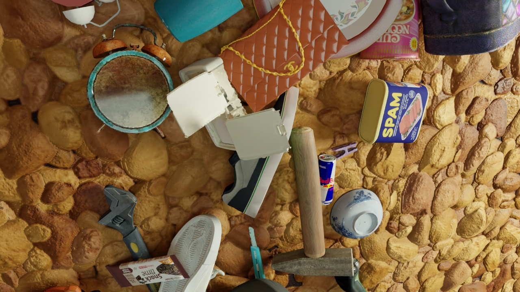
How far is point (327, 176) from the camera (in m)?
0.692
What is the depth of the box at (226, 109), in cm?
51.3
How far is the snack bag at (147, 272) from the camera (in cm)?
65.8
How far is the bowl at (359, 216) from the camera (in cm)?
75.5
